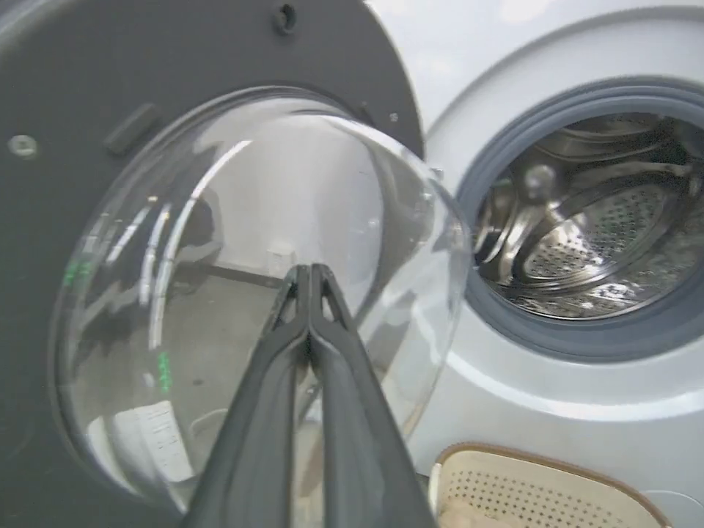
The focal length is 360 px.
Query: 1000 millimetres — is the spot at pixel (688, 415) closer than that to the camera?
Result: Yes.
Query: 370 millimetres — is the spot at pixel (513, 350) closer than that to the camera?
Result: No.
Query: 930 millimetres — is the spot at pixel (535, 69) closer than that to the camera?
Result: Yes.
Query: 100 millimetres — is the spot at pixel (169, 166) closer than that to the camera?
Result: No.
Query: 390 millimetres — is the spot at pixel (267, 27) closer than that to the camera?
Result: Yes.
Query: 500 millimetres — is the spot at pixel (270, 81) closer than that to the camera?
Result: Yes.
